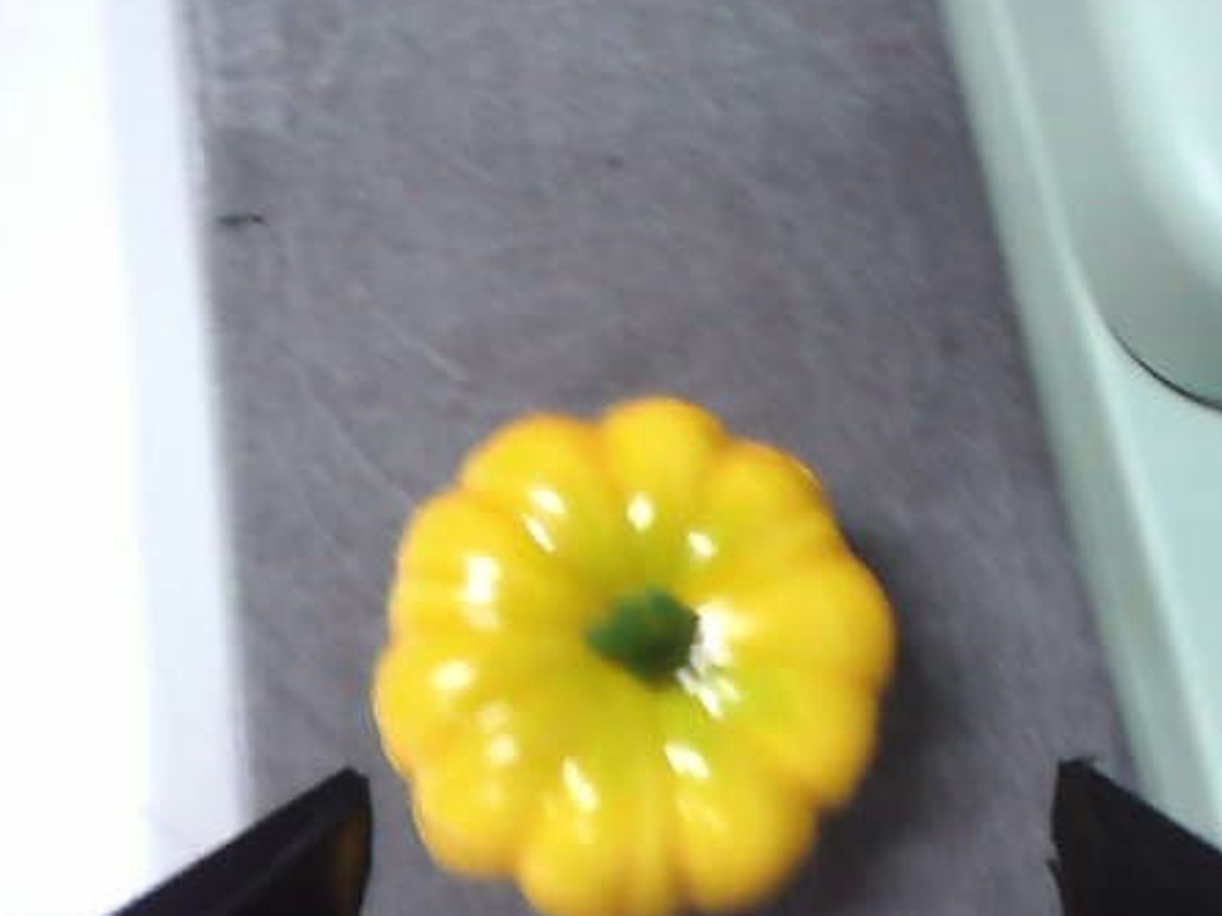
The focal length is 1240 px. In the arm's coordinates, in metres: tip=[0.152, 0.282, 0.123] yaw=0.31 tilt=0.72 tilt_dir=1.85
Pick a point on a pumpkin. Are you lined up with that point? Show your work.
Pumpkin: at (638, 652)
Spot straight below the gripper: (707, 846)
Offset right in the picture ≈ -0.009 m
Offset up in the picture ≈ 0.026 m
Picture right, in the arm's axes = (cos(yaw), sin(yaw)) = (cos(0.31), sin(0.31)) = (0.952, 0.305)
Picture up, in the arm's axes = (-sin(yaw), cos(yaw)) = (-0.305, 0.952)
Move = offset right × picture right + offset up × picture up = -0.009 × (0.952, 0.305) + 0.026 × (-0.305, 0.952) = (-0.016, 0.022) m
Target = tip + move = (0.152, 0.282) + (-0.016, 0.022) = (0.136, 0.304) m
Distance to move = √((-0.016)² + 0.022²) = 0.027 m
Lined up (within 0.02 m)? 0.027 ≥ 0.02, so no
